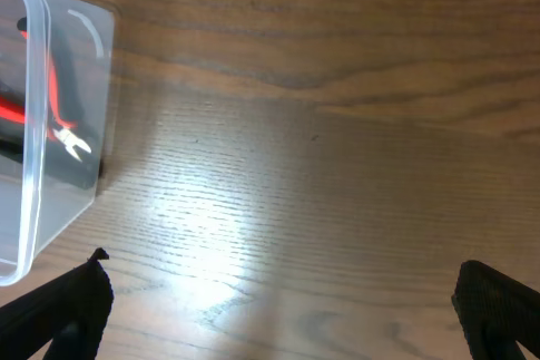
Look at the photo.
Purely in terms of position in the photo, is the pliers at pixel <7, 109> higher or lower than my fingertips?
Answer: higher
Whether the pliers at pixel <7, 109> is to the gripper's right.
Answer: no
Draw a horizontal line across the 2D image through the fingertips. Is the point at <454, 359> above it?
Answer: no
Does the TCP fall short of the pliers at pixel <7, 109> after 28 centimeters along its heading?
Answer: no
